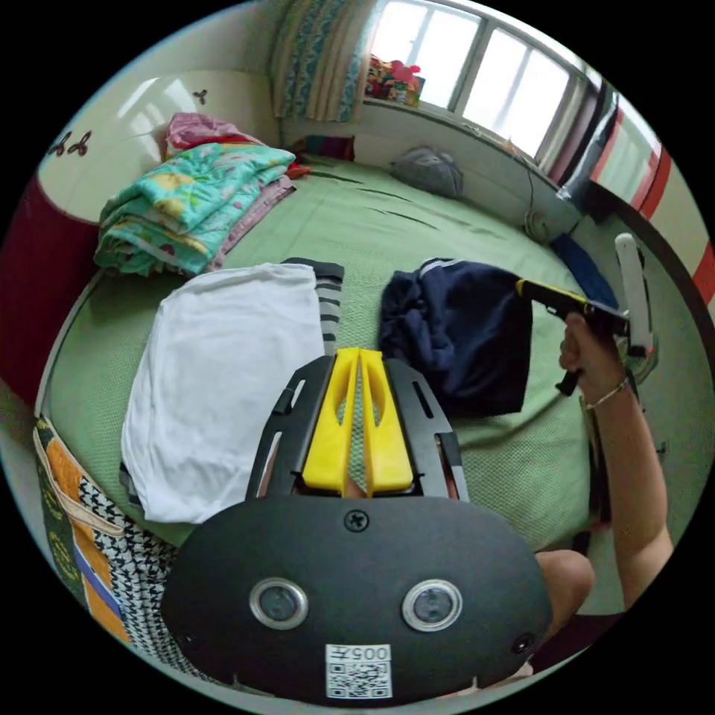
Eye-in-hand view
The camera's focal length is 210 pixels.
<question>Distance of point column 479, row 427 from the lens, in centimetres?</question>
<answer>31.6</answer>
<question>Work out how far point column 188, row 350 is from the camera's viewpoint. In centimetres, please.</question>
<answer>25.1</answer>
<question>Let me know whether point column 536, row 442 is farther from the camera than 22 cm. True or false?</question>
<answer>True.</answer>
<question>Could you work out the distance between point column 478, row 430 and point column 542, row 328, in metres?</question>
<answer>0.463</answer>
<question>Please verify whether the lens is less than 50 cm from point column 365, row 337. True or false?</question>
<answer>True.</answer>
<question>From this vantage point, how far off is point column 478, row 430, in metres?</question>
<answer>0.313</answer>
